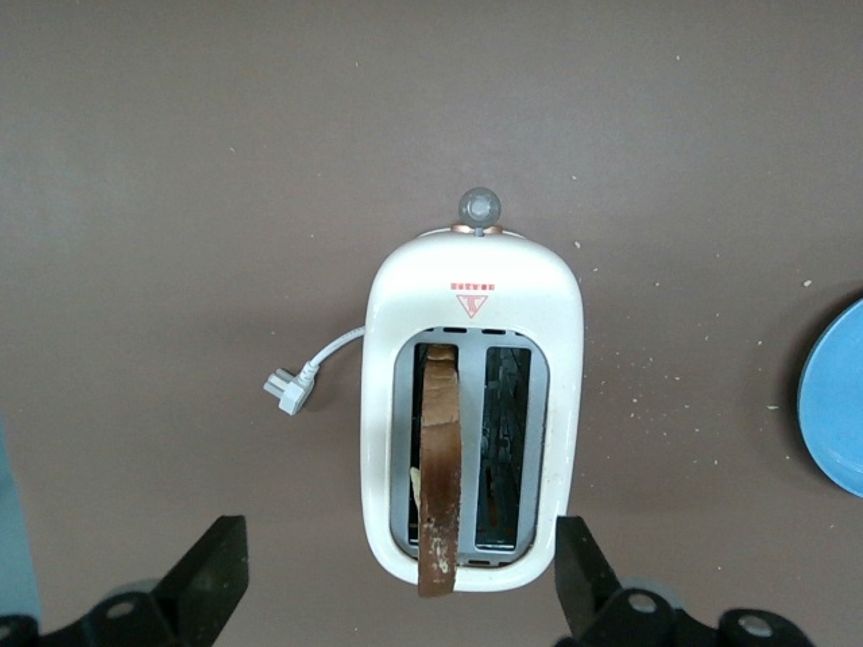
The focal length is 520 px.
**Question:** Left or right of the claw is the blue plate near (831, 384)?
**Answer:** Right.

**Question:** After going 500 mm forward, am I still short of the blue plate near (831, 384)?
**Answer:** No.

